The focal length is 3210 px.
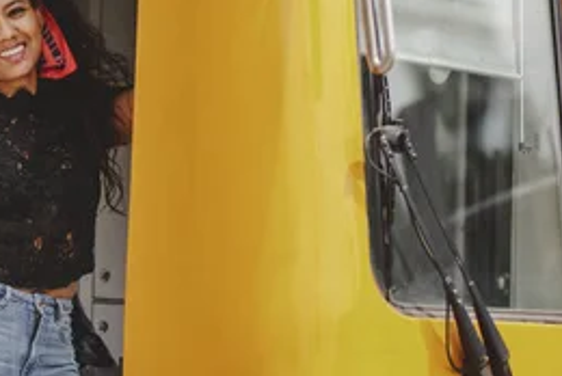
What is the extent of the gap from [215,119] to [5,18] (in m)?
0.75

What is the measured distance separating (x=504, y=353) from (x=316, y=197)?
54cm

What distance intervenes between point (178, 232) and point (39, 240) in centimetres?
48

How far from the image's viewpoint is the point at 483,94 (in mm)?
7224

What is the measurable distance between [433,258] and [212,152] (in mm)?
510

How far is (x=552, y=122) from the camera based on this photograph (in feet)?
24.0

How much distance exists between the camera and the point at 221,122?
21.8ft

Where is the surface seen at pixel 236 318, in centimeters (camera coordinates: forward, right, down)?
(655, -9, 27)

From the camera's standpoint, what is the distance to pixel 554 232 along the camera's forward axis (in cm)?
729

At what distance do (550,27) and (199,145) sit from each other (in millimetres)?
1094

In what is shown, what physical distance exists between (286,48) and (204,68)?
0.58ft

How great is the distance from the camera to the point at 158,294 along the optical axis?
262 inches

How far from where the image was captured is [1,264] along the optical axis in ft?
22.8

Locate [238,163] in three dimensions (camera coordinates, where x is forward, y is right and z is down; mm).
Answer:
(6614, -87, -51)

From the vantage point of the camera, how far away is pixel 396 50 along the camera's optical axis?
268 inches

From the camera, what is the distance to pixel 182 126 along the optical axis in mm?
6679

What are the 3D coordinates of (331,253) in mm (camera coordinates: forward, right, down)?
(6590, 104, 135)

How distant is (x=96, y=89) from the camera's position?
7.44 metres
